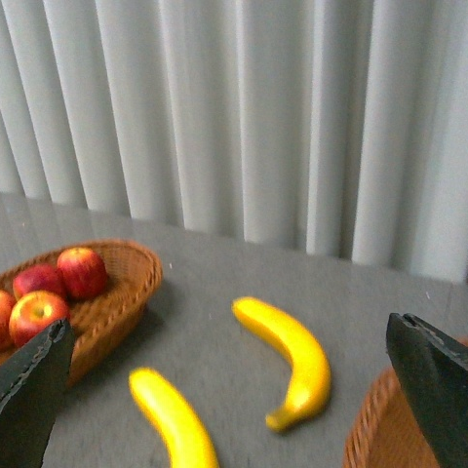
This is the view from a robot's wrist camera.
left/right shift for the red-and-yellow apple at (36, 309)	left by 17 cm
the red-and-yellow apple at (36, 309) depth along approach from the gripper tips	26 cm
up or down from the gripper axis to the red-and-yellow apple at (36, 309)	down
